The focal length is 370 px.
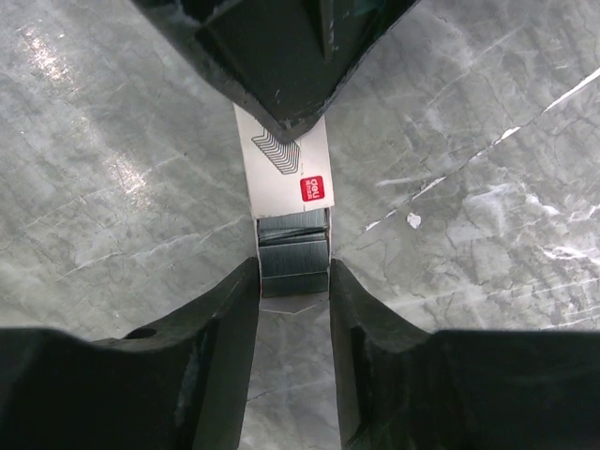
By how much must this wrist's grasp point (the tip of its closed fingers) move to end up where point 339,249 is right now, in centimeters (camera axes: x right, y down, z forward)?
(1.9, -0.7, 0.7)

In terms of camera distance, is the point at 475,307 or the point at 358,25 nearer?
the point at 358,25

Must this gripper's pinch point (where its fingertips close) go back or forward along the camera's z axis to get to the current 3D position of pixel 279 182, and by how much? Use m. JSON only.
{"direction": "back", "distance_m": 0.018}

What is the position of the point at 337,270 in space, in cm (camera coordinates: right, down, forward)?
(1.1, 1.7, 13.0)

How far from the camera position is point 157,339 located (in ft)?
0.231

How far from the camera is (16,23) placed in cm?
13.0

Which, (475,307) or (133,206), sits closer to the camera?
(133,206)

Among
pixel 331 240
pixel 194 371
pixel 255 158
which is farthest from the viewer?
pixel 331 240

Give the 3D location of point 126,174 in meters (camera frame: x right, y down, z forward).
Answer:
(-0.070, -0.019, 0.141)

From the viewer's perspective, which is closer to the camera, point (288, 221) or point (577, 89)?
point (288, 221)

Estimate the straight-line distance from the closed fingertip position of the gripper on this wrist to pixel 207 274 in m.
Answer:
0.035

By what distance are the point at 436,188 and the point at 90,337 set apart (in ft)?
0.511

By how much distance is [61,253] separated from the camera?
0.142m

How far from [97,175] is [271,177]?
6.8 centimetres

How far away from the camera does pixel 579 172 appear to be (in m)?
0.166

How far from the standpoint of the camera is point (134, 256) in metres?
0.146

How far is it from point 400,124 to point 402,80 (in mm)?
18

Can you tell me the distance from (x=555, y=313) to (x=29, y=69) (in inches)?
9.61

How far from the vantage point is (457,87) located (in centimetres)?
15.4

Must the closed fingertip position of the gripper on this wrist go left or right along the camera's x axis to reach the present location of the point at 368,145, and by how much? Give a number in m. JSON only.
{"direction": "right", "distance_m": 0.031}

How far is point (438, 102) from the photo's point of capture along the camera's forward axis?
153 millimetres

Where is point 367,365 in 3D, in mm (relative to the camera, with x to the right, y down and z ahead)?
(9, 22, 58)

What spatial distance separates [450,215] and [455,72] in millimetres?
60

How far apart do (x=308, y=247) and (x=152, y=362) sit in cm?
9.0

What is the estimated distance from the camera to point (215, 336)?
8.2 cm

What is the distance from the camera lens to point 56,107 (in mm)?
135

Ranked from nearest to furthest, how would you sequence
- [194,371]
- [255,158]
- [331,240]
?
[194,371], [255,158], [331,240]
